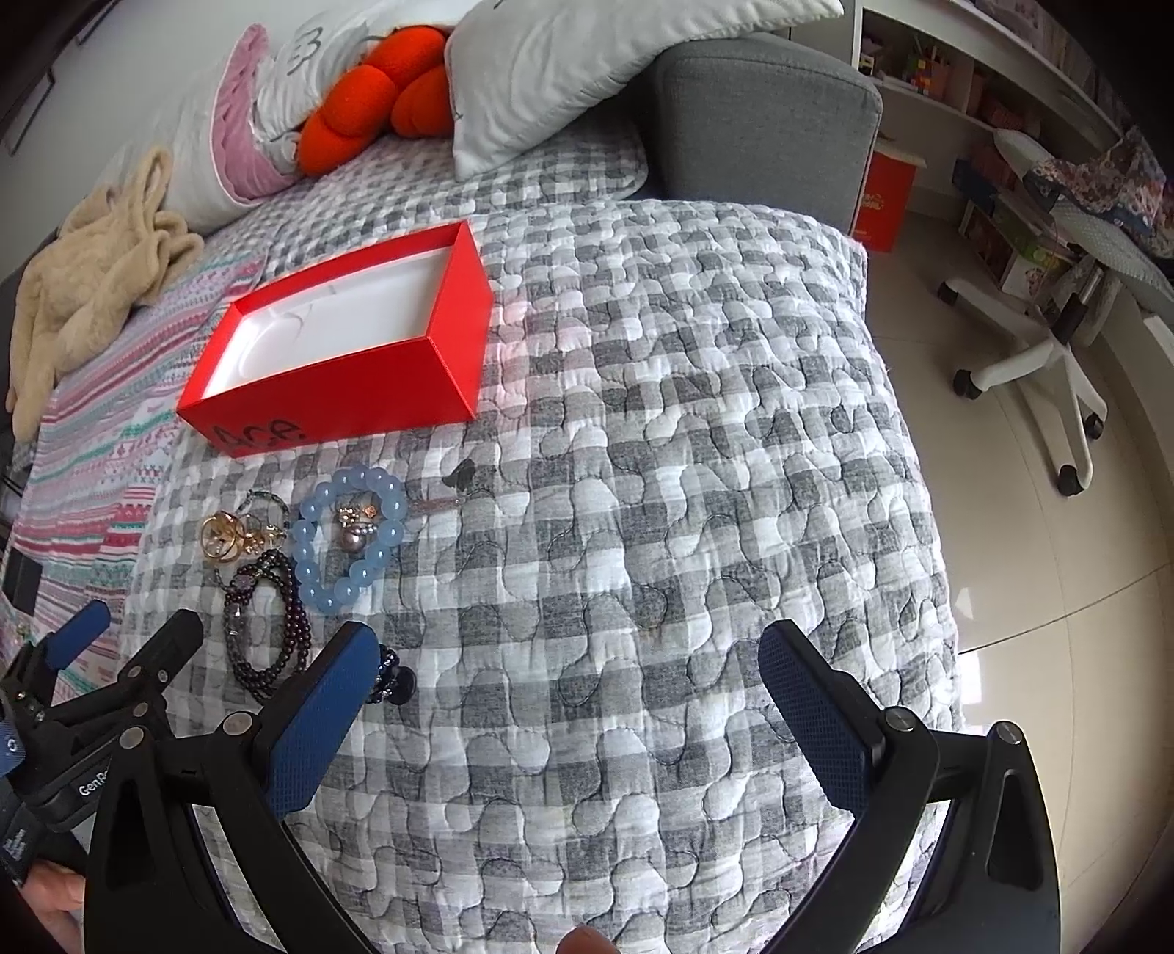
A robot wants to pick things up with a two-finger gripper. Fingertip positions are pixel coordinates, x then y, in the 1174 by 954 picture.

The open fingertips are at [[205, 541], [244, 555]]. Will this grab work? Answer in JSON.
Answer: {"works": true}

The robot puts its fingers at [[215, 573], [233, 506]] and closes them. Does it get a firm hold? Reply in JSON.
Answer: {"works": true}

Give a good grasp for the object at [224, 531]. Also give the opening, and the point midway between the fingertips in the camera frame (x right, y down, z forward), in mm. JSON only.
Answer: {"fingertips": [[213, 576], [235, 502]], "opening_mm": 46, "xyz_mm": [-199, 24, 198]}

